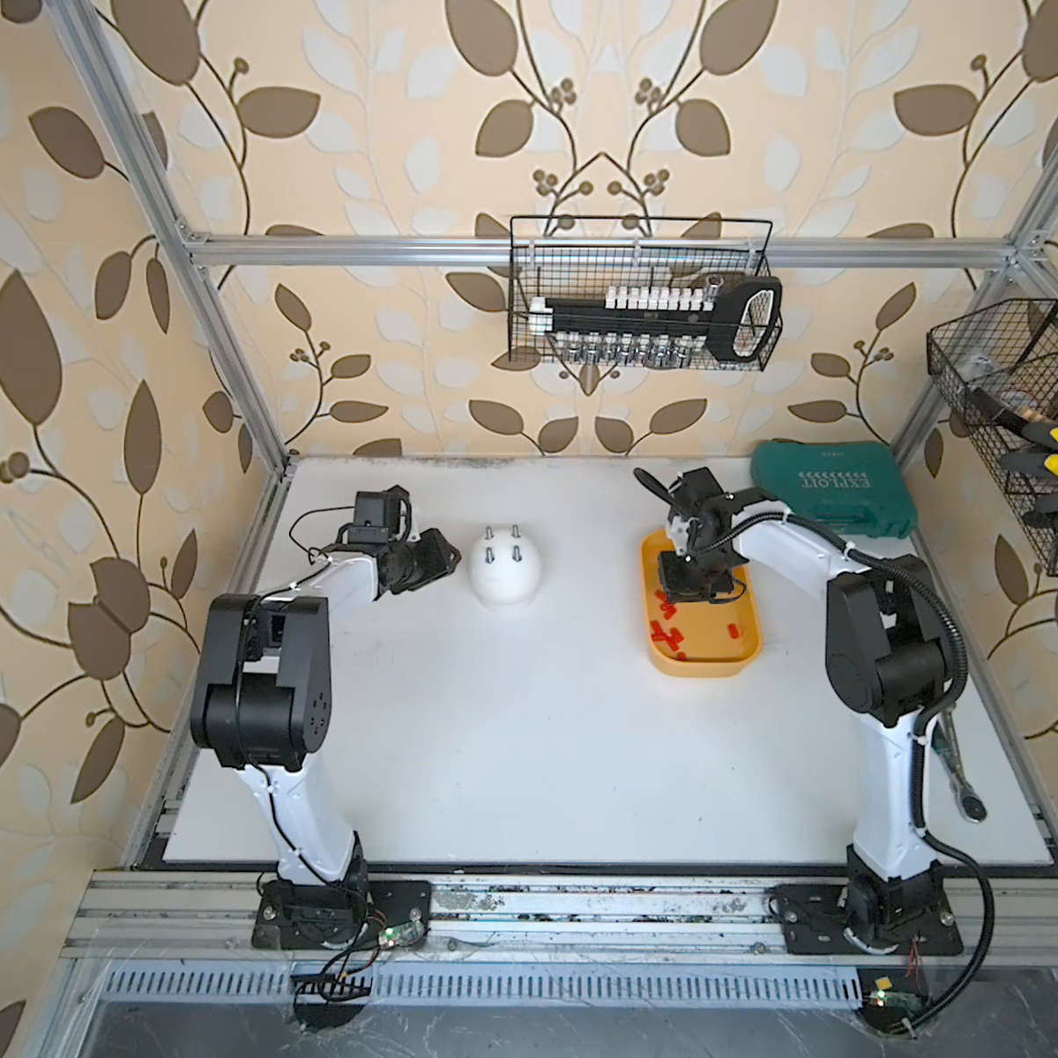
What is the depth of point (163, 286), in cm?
93.5
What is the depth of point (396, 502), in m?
0.826
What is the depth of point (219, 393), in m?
1.084
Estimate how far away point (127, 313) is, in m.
0.840
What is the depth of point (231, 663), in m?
0.517
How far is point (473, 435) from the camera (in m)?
1.230
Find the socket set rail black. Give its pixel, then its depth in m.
(677, 324), 0.848 m
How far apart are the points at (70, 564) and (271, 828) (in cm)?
40.5
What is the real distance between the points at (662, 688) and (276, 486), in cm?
82.3
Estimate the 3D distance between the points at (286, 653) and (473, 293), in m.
0.672
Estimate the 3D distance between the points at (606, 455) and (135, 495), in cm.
78.0
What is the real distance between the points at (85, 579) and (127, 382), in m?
0.261
